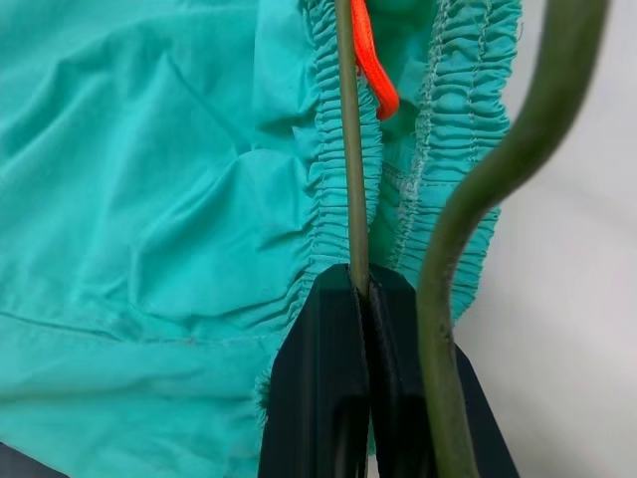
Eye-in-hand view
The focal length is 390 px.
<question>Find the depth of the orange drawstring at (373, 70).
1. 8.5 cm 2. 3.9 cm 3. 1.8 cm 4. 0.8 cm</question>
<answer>1</answer>
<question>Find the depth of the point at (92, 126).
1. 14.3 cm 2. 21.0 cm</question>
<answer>1</answer>
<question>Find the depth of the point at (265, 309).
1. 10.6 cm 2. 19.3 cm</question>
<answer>1</answer>
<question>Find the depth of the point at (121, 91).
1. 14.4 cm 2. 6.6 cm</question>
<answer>1</answer>
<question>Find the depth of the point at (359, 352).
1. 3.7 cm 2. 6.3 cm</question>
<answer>2</answer>
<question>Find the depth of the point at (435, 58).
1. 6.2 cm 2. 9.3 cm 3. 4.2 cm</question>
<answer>2</answer>
